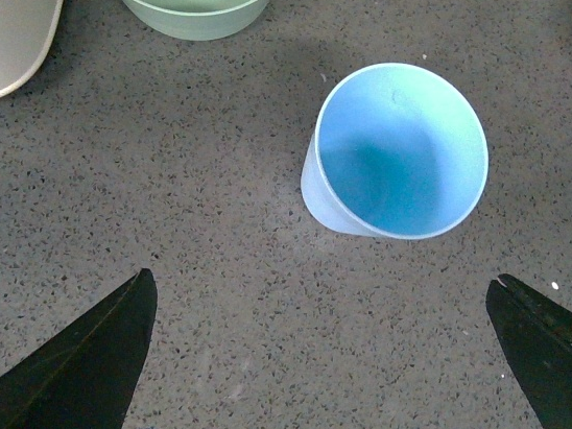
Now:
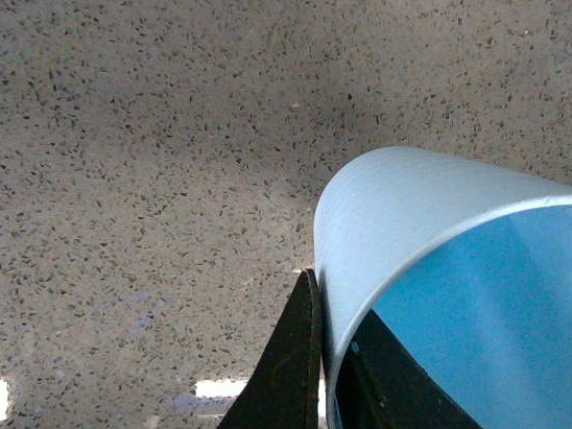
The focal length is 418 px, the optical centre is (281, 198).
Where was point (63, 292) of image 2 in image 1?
out of view
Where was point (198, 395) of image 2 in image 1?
out of view
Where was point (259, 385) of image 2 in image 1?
on the gripper
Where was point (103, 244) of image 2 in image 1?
[357, 410]
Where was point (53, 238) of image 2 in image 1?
[319, 406]
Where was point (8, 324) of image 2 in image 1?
out of view
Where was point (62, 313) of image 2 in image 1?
out of view
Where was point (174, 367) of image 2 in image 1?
out of view
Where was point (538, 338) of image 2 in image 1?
out of view
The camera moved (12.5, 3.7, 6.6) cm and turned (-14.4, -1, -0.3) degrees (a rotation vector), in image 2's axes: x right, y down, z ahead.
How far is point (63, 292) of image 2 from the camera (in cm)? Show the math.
Match in image 1: out of view, so can't triangulate
Depth ≈ 18.3 cm
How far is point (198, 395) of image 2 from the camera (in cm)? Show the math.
Match in image 1: out of view, so can't triangulate
Depth ≈ 19.3 cm
